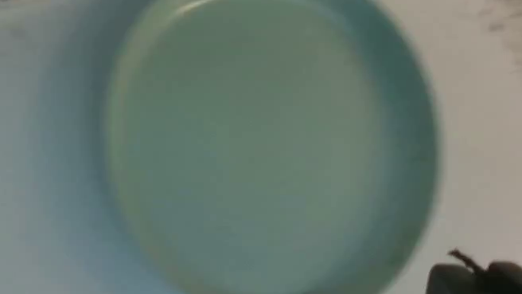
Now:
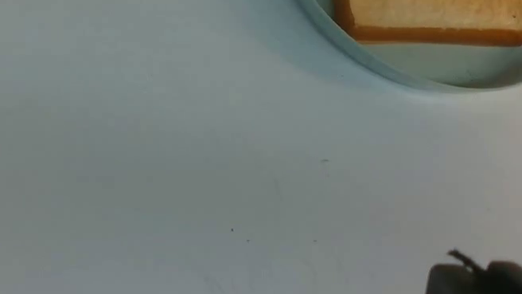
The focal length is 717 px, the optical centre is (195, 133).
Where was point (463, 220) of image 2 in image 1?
out of view
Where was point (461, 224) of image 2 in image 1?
out of view
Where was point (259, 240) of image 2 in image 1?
out of view
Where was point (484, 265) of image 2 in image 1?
on the gripper
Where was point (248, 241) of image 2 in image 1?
out of view
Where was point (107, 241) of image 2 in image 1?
out of view
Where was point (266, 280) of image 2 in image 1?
out of view
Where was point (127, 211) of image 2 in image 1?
out of view
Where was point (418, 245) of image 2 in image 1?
out of view
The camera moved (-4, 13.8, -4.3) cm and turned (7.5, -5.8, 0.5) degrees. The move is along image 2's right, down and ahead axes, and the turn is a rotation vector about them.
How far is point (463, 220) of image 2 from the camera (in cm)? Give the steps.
In image 1: out of view, so can't triangulate
Depth by eye ≈ 34.1 cm
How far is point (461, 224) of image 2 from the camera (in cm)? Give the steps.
In image 1: out of view, so can't triangulate
Depth by eye ≈ 34.0 cm
